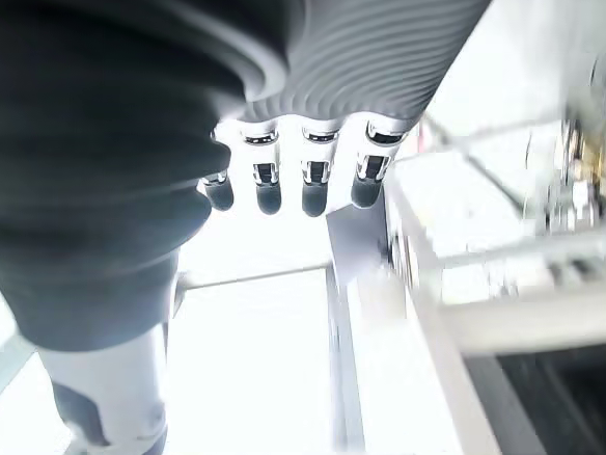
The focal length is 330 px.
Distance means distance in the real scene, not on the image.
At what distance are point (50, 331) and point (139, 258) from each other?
1.90 inches

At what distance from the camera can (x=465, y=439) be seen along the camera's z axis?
0.412 meters

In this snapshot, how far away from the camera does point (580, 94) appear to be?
1.137 meters

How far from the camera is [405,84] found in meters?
0.077

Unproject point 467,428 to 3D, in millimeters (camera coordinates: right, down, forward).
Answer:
(217, 266, 423)

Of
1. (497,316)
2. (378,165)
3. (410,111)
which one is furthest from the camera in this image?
(497,316)

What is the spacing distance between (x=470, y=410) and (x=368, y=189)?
0.418m

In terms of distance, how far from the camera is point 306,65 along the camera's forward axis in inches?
2.72

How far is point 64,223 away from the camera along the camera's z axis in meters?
0.062

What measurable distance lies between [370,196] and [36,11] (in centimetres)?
16.5

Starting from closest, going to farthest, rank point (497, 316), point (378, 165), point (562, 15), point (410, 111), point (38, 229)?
point (38, 229) → point (410, 111) → point (378, 165) → point (497, 316) → point (562, 15)

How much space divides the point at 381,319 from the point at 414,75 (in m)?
0.856

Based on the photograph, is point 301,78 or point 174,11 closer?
point 174,11

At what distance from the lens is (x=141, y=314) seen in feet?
0.257

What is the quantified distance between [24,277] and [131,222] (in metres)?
0.040

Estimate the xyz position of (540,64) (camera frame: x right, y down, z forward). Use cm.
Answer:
(90.8, -62.0, 134.1)

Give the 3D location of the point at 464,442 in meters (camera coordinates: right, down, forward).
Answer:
(0.207, 0.276, 0.410)

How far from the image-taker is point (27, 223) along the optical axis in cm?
6.5

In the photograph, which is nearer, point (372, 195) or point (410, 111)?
point (410, 111)

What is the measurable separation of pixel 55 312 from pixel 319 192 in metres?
0.140

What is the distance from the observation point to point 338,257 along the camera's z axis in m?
1.094

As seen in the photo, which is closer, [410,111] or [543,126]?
[410,111]

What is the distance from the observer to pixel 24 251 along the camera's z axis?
0.066 meters
